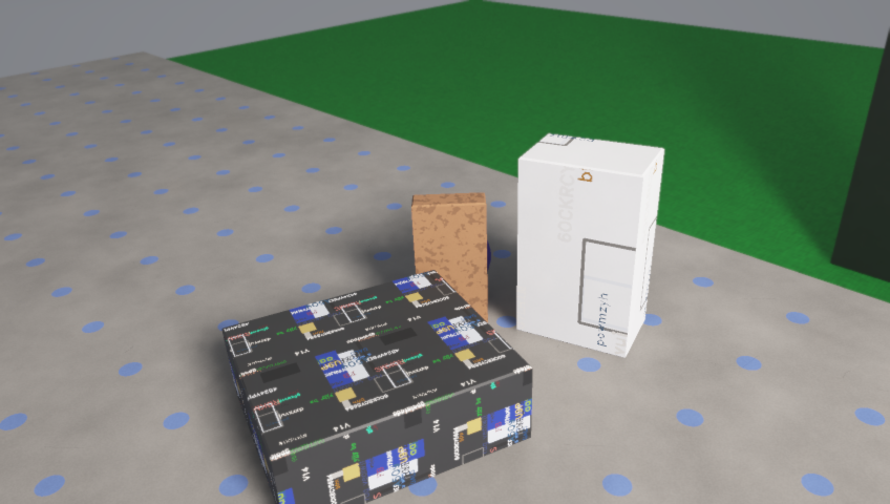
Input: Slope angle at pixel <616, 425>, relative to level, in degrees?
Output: About 0 degrees.
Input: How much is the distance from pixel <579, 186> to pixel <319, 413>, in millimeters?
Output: About 148 millimetres.
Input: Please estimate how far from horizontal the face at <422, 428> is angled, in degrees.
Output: About 90 degrees.
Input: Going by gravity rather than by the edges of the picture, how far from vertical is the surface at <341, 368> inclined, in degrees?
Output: About 90 degrees.
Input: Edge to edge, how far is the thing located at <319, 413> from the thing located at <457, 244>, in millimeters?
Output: About 5 millimetres.
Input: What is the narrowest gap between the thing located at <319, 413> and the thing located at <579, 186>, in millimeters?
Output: About 36 millimetres.
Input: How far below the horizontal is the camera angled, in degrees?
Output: About 28 degrees.
